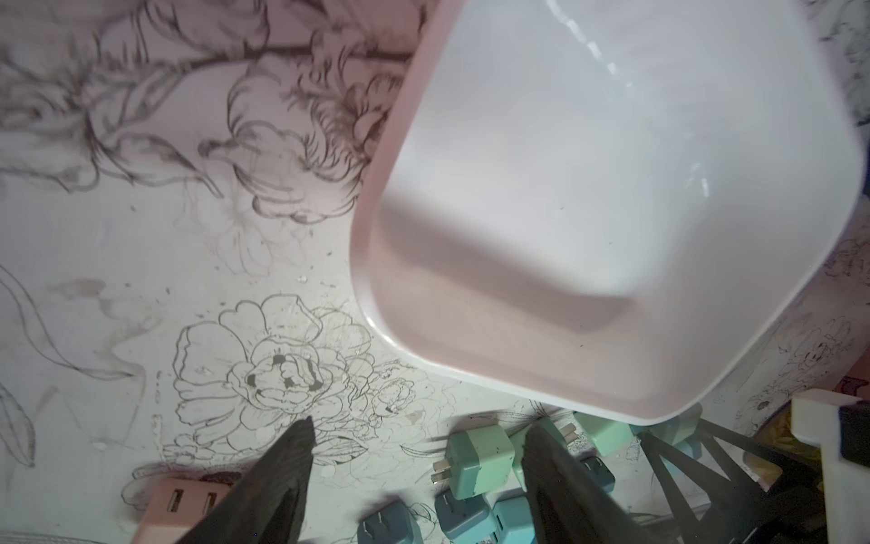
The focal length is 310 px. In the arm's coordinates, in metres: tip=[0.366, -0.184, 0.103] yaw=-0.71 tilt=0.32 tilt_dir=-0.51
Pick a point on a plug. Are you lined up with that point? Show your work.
Plug: at (476, 467)
Where the gripper would land: (372, 299)
Gap right in the picture ≈ 0.063 m
Gap up in the picture ≈ -0.127 m
Picture right, in the arm's axes = (cos(yaw), sin(yaw)) = (cos(-0.71), sin(-0.71)) = (0.758, -0.652)
Picture up, in the arm's axes = (-sin(yaw), cos(yaw)) = (0.652, 0.758)
Move = gap right × picture right + gap up × picture up = 0.063 × (0.758, -0.652) + (-0.127) × (0.652, 0.758) = (-0.035, -0.137) m
Target = tip + move = (0.366, -0.184) + (-0.035, -0.137) = (0.331, -0.321) m
Distance to move = √((-0.035)² + (-0.137)²) = 0.141 m
Lined up (within 0.02 m)? 0.141 ≥ 0.02, so no
